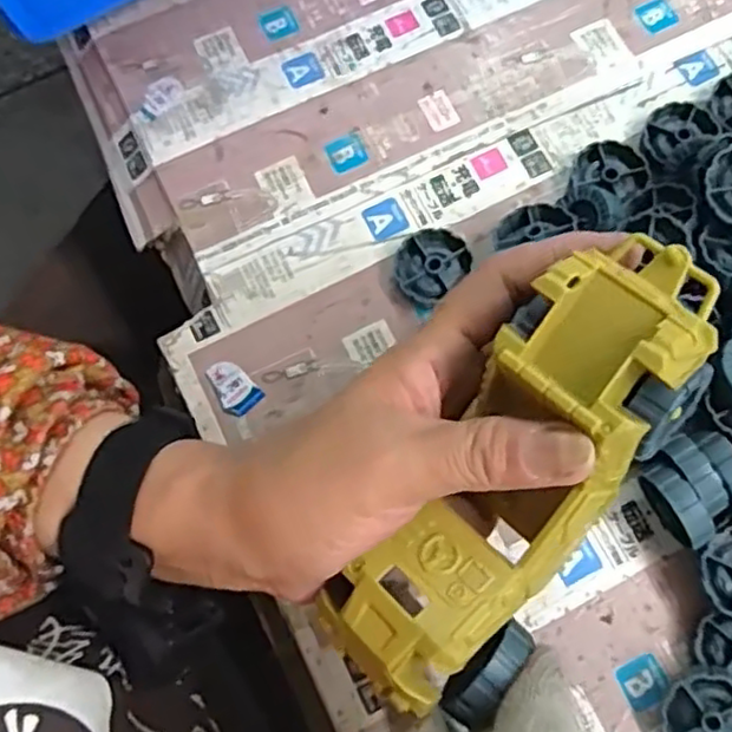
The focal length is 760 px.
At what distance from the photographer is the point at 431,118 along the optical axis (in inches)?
16.00

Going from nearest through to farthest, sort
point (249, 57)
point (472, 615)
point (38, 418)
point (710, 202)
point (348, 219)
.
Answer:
point (472, 615) < point (38, 418) < point (710, 202) < point (348, 219) < point (249, 57)

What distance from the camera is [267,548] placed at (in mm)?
243

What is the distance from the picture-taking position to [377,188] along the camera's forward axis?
1.305 ft

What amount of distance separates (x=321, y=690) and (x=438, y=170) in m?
0.259

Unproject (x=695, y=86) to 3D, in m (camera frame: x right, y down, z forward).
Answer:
(0.179, -0.151, 0.391)

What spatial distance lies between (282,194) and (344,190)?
32 mm

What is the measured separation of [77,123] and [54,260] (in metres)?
0.942

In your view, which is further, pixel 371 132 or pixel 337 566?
pixel 371 132

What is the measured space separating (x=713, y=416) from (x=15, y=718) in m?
0.288

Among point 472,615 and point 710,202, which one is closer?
point 472,615

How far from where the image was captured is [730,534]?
12.53 inches

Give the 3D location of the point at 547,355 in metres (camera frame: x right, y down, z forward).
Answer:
(0.059, -0.003, 0.236)

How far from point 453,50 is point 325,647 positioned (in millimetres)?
320

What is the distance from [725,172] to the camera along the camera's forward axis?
32.4 centimetres

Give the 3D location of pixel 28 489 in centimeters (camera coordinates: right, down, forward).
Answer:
(-11.3, 4.2, 27.1)

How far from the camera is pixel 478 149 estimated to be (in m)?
0.397

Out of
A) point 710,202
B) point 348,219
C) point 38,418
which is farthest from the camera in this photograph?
point 348,219

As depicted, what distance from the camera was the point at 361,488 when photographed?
23.2cm

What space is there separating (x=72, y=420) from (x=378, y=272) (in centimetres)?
16.6

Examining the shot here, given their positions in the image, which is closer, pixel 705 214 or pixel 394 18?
pixel 705 214

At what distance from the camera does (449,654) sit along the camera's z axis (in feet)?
0.769

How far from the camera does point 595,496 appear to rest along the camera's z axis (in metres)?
0.237
